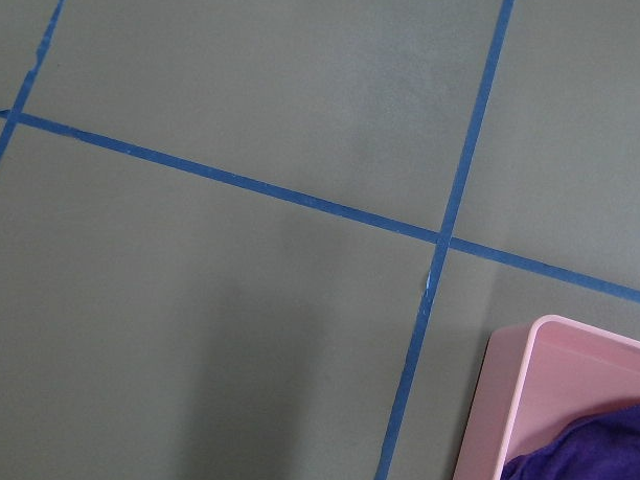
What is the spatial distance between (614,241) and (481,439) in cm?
20.8

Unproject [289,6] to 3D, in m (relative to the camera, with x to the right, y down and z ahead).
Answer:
(-0.029, -0.217, 0.449)

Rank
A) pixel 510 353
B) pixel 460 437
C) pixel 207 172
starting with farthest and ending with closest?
1. pixel 207 172
2. pixel 460 437
3. pixel 510 353

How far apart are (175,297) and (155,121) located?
15.9cm

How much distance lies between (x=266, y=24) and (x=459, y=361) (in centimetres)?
34.5

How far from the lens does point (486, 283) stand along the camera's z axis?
405 millimetres

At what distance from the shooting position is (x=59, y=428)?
0.40 metres

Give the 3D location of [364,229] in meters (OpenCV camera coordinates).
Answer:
(0.038, -0.009, 0.415)

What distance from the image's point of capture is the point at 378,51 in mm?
440

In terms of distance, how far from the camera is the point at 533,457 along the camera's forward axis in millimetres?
368

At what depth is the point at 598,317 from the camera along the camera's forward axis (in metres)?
0.40

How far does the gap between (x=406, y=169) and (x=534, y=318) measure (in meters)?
0.17

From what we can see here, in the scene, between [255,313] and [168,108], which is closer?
[255,313]

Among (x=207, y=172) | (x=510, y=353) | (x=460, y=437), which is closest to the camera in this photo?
(x=510, y=353)

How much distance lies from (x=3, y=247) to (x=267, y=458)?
288 mm

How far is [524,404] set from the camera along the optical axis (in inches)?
15.27

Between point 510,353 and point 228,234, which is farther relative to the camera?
point 228,234

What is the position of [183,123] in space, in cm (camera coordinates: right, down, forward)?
(-12.2, -10.4, 43.4)

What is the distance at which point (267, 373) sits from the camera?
39.8cm

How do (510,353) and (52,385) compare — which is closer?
(510,353)

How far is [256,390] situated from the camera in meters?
0.40

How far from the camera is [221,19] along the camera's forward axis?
449 mm

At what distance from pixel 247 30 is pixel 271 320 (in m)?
0.27
